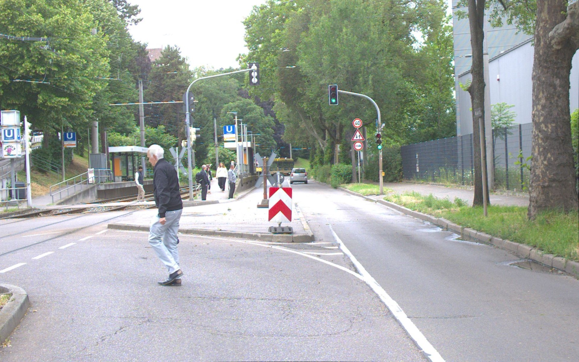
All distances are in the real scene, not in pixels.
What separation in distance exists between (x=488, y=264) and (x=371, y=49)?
5120cm

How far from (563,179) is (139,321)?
433 inches

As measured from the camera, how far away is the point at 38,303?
1144cm

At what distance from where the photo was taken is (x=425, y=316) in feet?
35.4

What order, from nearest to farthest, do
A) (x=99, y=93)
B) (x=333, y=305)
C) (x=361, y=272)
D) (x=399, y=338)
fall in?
1. (x=399, y=338)
2. (x=333, y=305)
3. (x=361, y=272)
4. (x=99, y=93)

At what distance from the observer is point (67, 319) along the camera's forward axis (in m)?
10.3

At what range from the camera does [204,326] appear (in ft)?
32.3

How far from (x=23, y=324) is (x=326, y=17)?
6609 cm

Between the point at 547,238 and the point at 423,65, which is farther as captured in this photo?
the point at 423,65

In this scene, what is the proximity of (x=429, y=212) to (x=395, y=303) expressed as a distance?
20.8m

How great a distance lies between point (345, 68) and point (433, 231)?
4521 centimetres

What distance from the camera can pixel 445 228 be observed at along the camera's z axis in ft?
87.0

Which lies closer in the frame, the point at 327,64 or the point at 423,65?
the point at 327,64

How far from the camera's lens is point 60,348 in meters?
8.64

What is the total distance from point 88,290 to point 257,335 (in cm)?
410

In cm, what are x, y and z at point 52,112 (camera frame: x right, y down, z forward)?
(-1375, -376, 6028)

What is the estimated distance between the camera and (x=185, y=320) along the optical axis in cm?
1029

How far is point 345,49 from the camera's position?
236 feet

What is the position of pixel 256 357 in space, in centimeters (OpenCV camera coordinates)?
(-25, 144, 831)

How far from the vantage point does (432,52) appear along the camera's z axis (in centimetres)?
7781

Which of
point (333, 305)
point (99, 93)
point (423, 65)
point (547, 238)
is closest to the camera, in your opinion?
point (333, 305)

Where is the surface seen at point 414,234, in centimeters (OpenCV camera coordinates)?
(295, 132, 2403)

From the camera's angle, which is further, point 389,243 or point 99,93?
point 99,93
